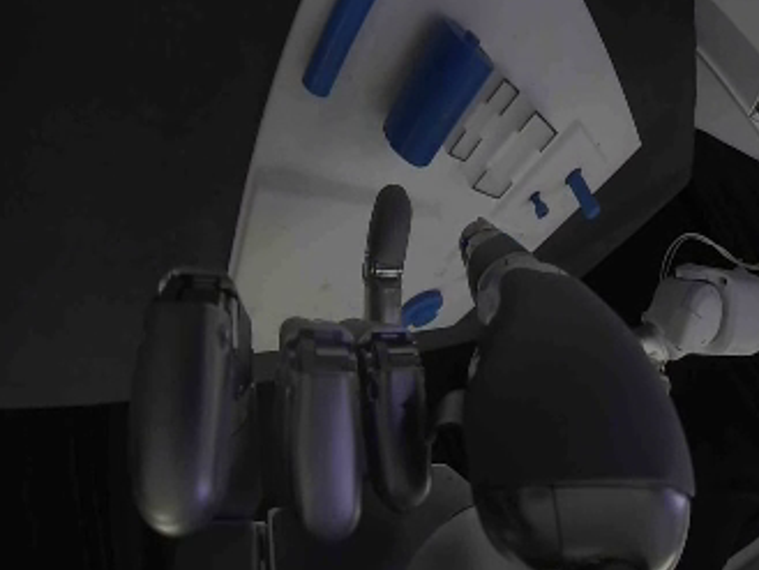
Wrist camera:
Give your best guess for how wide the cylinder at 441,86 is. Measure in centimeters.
3
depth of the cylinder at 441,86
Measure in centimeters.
13
